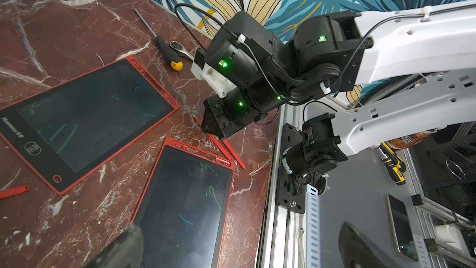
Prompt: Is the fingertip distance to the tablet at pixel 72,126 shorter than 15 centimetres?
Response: No

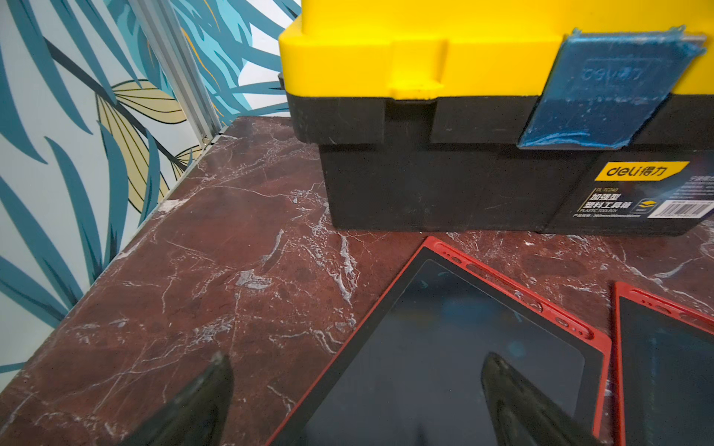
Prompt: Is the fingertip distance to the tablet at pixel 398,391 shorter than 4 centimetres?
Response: No

